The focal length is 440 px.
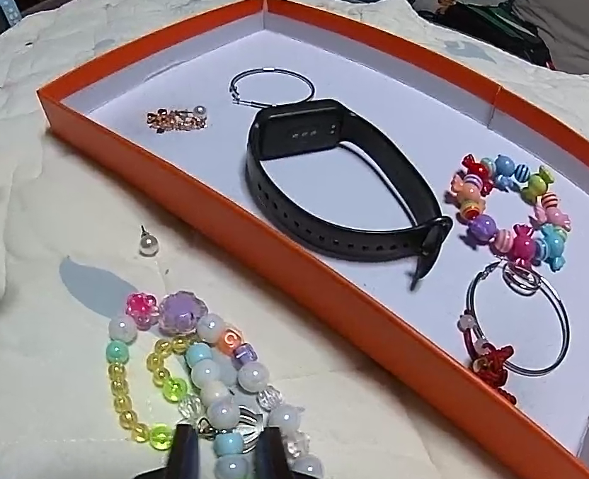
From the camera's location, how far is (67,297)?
0.15 m

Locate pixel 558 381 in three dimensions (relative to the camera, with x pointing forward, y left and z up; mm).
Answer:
(140, -105, -48)

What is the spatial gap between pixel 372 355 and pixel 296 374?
0.03 metres

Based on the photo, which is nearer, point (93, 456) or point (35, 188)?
point (93, 456)

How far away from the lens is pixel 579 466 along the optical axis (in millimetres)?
91

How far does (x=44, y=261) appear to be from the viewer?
0.16 metres

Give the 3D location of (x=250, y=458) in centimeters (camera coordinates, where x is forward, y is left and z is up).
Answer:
(11.3, 1.2, -6.3)

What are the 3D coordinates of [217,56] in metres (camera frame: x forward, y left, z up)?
(0.281, 0.048, 0.129)

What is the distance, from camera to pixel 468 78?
0.807 feet

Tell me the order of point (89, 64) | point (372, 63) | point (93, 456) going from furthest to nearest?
point (372, 63) → point (89, 64) → point (93, 456)

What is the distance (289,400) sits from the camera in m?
0.13

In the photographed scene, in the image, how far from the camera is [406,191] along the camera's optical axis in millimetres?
187

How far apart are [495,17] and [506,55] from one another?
121.7 cm

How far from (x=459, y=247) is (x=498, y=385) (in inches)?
2.56

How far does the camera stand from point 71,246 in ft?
0.54

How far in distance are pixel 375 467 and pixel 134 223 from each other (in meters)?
0.13

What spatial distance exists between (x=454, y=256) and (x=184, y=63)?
0.21m

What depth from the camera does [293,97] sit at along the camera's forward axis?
24.6cm

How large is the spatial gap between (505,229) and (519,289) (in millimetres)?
34

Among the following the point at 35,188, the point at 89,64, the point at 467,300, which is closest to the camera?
the point at 467,300

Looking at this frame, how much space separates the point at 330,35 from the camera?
0.29m

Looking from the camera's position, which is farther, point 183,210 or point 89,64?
point 89,64

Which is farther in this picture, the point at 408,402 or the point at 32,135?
the point at 32,135
